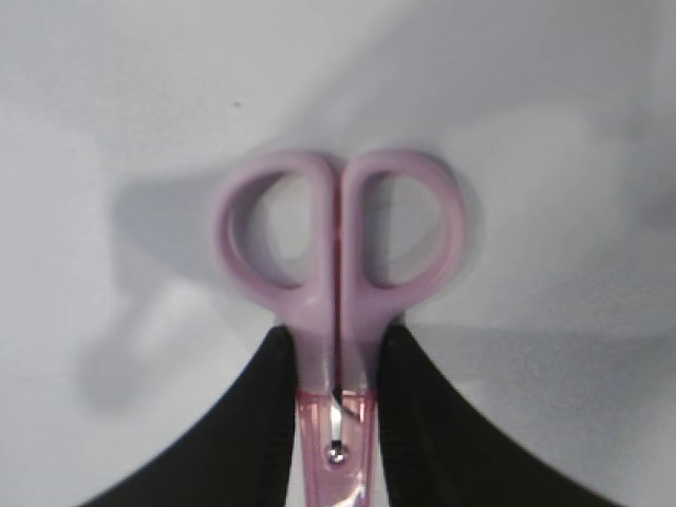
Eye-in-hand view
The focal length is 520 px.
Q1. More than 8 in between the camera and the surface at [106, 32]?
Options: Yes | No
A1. No

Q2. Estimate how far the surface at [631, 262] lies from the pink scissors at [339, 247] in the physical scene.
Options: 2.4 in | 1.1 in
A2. 2.4 in

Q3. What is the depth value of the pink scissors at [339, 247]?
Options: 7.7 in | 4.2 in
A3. 4.2 in

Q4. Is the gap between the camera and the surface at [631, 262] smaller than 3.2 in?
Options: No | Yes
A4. No

